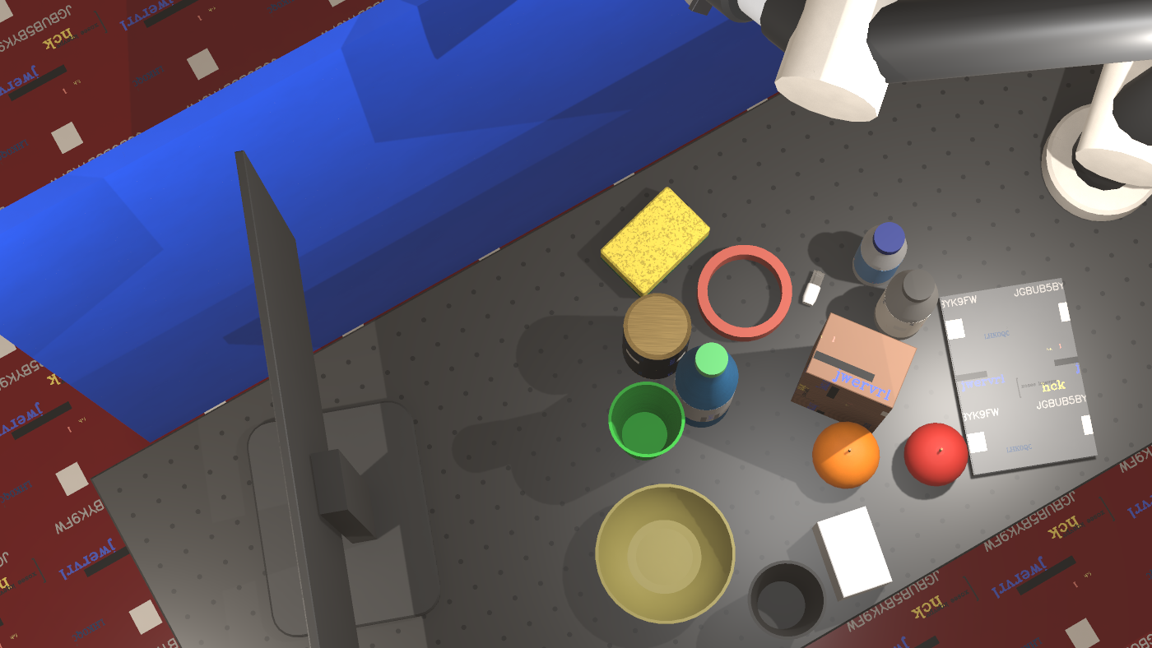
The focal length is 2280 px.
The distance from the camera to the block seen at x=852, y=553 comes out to 222 cm.
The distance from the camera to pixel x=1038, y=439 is 229 cm.
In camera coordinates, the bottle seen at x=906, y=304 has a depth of 220 cm.
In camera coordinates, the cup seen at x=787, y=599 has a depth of 227 cm.
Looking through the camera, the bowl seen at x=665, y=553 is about 228 cm away.
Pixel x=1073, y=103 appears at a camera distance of 237 cm.
